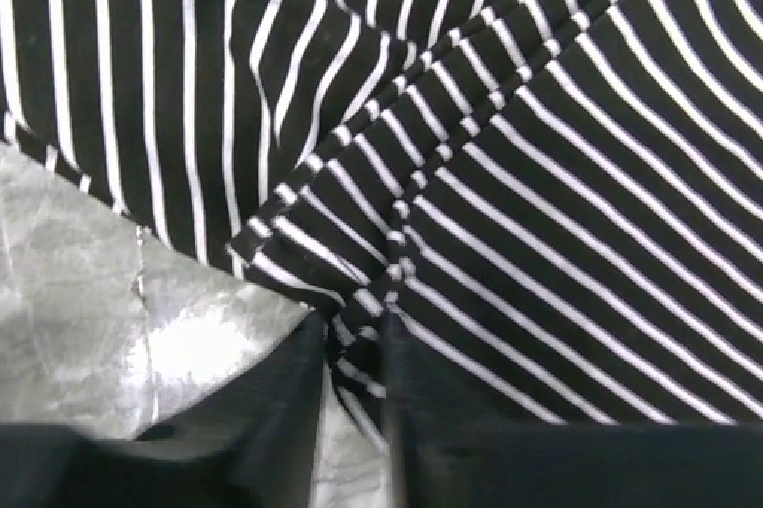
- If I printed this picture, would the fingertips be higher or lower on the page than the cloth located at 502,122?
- In the picture, the fingertips appear lower than the cloth located at 502,122.
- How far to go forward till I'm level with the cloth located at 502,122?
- 4.8 cm in the pointing direction.
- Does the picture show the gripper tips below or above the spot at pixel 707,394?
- In the picture, the gripper tips are above the spot at pixel 707,394.
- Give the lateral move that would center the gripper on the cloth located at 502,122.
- From here, 4.0 cm right.
